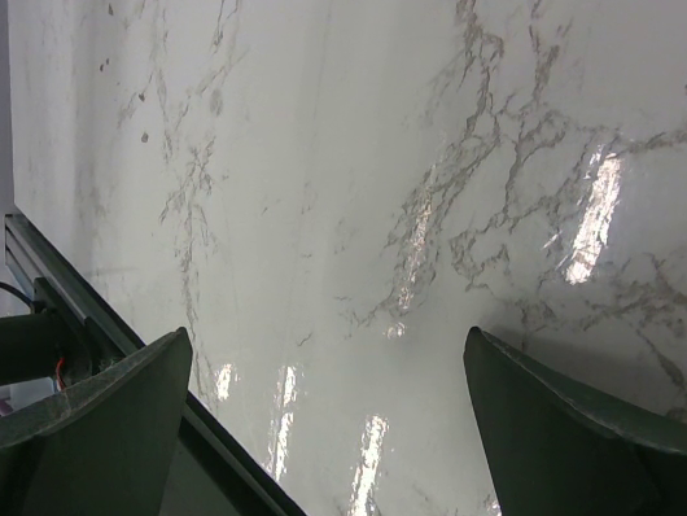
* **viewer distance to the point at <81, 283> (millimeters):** 469
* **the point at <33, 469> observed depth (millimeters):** 70
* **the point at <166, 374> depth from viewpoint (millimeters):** 127
